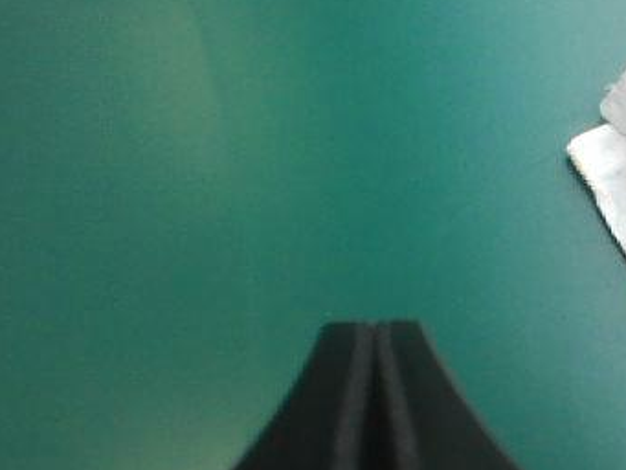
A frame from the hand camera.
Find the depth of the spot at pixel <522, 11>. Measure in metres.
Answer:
0.412 m.
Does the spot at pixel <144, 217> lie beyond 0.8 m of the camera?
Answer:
No.
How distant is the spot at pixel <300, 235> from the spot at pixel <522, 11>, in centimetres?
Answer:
14.7 cm.
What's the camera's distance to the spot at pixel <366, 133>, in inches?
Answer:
16.6 in.
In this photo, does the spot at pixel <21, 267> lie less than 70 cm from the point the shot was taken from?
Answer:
Yes.
